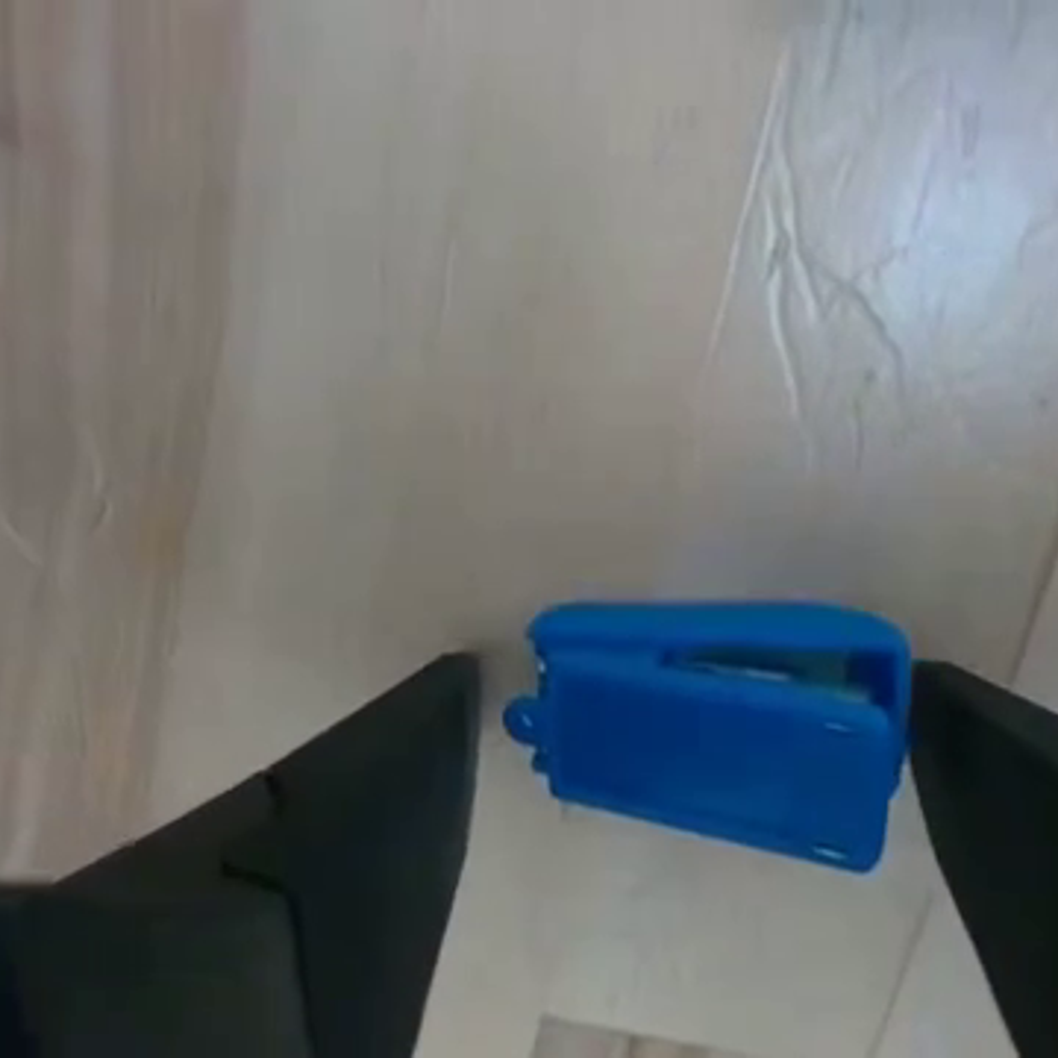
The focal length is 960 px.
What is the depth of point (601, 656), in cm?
9.5
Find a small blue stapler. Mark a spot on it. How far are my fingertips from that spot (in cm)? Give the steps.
Where the fingertips would meet: at (700, 696), depth ≈ 10.9 cm
Small blue stapler: at (715, 730), depth ≈ 9.1 cm
Ahead = object depth - fingertip depth = 9.1 - 10.9 = -1.8 cm
Right of the fingertips ≈ 0.0 cm
Down from the fingertips ≈ 0.0 cm
Straight-line distance = sqrt(ahead^2 + right^2 + down^2) = sqrt((-1.8)^2 + 0.0^2 + 0.0^2) = 1.8 cm
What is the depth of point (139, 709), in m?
0.112
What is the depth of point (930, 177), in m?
0.095
